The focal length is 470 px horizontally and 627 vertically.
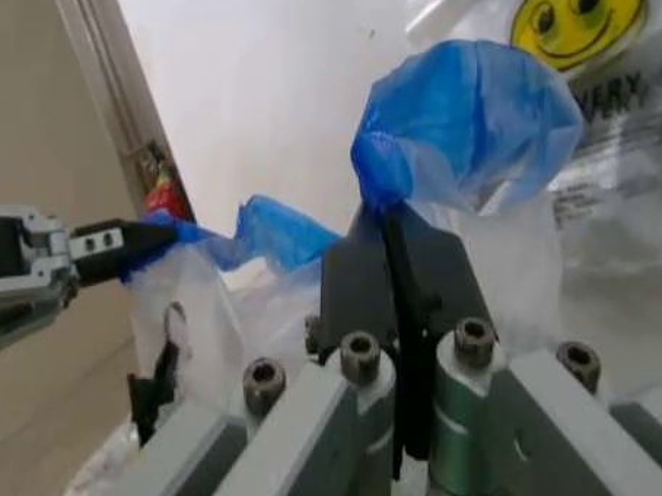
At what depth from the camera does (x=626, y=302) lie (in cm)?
48.2

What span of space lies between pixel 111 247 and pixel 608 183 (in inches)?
15.11

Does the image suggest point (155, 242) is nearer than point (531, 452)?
No

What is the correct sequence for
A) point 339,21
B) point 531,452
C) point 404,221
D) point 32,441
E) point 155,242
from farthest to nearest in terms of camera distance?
point 32,441 > point 339,21 > point 155,242 > point 404,221 > point 531,452

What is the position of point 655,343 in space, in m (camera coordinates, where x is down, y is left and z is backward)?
(0.073, -0.329, -0.478)

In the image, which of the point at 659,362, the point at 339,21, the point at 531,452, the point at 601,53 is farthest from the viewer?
the point at 339,21

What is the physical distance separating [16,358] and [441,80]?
211.2 centimetres

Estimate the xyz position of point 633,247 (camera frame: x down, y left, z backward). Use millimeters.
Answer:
(0, -253, -392)

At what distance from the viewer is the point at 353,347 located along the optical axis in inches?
3.62

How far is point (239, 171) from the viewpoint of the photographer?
82.6cm

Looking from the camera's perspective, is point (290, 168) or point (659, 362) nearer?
point (659, 362)

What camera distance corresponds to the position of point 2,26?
1.742 meters

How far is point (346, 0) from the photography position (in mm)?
580

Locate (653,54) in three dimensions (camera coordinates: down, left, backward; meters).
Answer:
(-0.109, -0.243, -0.346)

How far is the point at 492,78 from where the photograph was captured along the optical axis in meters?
0.155

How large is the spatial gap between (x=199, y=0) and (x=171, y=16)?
0.271 feet

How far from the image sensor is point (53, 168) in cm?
185.3

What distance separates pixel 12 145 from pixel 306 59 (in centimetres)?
162.6

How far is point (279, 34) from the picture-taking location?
2.194 feet

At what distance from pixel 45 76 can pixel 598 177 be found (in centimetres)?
204.0

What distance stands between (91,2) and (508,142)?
362.7 cm

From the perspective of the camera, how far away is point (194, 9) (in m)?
0.762
